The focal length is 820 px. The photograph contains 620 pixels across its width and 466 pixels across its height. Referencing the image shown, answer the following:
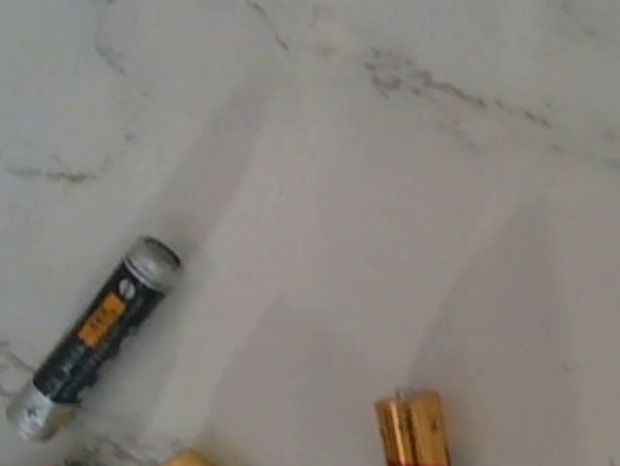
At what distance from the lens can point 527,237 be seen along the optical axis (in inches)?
4.91

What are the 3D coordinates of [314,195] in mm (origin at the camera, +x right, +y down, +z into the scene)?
(1, -6, 138)

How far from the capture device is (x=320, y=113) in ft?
0.45

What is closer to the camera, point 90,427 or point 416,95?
point 416,95

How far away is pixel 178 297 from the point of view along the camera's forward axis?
147 mm

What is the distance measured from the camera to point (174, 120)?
148 millimetres

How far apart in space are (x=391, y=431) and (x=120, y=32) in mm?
84

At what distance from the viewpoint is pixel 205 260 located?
145mm

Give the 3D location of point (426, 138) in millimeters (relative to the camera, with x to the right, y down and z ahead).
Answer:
(19, -15, 131)

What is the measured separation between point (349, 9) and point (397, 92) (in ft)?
0.05

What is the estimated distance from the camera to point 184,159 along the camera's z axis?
0.482 feet

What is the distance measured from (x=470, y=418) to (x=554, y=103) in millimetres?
50

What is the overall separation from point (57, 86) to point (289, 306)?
0.06m

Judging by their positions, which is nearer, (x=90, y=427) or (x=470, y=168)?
(x=470, y=168)

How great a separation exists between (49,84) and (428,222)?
0.246 feet

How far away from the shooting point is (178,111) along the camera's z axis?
0.15 meters

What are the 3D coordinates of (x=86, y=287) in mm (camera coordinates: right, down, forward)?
(-40, 10, 154)

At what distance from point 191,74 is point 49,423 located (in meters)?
0.07

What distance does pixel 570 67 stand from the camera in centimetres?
12.3

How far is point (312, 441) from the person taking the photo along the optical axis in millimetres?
137
